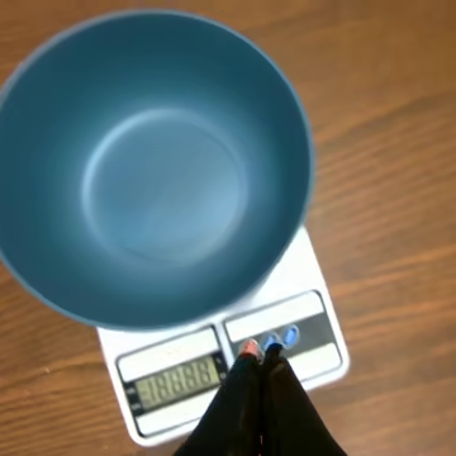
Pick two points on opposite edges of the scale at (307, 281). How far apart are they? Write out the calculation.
Real size ≈ 15.2 cm
Opposite edges: (111, 379), (331, 300)
Size in pixels = √((331 - 111)² + (379 - 300)²) = 234 px
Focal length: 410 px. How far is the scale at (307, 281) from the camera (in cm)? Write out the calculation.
Distance = focal length · real size / size in pixels = 410 · 15.2 / 234 = 26.6 cm
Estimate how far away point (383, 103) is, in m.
0.326
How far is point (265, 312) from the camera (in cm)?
27.4
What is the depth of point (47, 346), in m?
0.285
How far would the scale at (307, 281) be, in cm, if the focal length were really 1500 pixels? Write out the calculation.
Distance = focal length · real size / size in pixels = 1500 · 15.2 / 234 = 97.4 cm
